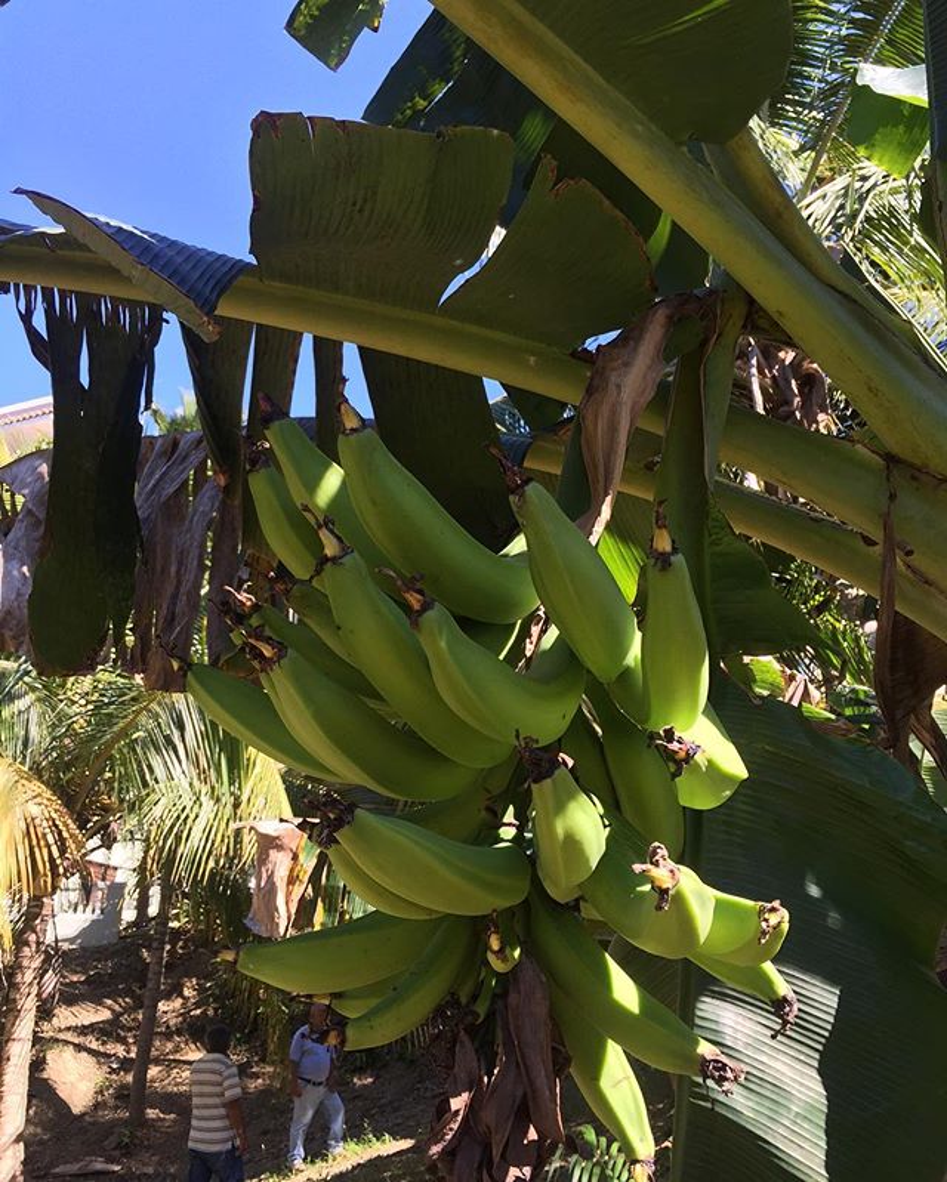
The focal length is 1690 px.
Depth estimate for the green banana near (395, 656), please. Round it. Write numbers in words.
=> One hundred thirty-six centimetres
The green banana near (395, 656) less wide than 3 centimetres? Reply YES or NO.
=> NO
